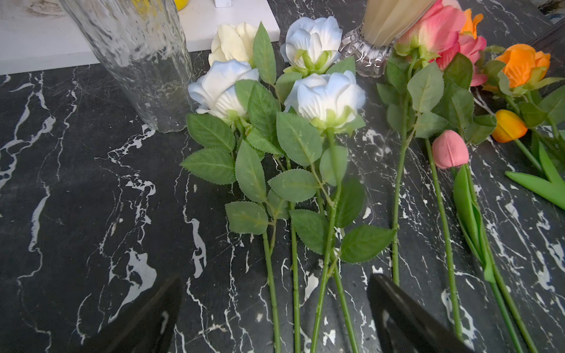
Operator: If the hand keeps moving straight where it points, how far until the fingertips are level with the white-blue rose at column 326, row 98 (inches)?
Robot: 5.7
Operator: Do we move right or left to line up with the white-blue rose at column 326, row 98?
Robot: right
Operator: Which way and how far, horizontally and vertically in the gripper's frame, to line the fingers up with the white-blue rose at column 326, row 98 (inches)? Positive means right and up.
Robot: +2.0, +2.4
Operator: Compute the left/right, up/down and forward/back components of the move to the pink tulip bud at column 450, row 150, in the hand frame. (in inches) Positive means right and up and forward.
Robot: +8.4, +0.1, +6.5
